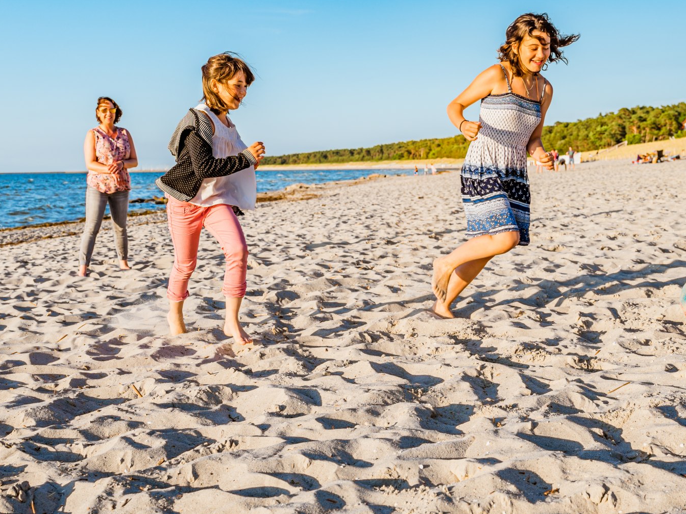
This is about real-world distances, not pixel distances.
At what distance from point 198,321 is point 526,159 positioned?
8.71 ft

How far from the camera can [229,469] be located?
232cm

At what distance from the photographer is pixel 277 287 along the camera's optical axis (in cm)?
557

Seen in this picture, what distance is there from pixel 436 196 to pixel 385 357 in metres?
13.9

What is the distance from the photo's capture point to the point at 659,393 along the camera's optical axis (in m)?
2.82

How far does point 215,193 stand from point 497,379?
201 cm

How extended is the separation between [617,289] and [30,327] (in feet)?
15.4

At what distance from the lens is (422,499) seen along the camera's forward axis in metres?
2.04

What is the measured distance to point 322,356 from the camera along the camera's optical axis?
3.74 m

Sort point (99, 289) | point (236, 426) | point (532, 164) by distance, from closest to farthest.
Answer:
point (236, 426), point (99, 289), point (532, 164)

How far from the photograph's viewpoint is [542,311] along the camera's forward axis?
14.7 ft

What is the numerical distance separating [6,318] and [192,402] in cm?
272

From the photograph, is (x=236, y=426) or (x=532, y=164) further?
(x=532, y=164)

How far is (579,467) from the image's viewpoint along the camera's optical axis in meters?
2.20

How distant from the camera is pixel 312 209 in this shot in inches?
606

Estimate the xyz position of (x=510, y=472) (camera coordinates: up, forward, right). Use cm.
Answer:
(-78, 218, 61)

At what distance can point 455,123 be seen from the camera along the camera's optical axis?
3871 mm

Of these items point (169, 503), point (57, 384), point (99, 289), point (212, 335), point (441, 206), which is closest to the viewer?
point (169, 503)

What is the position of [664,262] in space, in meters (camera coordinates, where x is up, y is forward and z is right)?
(-0.06, 5.77, 3.08)

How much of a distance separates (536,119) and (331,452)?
8.74ft

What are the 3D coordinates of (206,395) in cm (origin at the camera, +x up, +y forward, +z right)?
(-73, 312, -71)

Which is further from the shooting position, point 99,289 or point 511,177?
point 99,289

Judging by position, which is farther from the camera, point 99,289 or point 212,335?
point 99,289
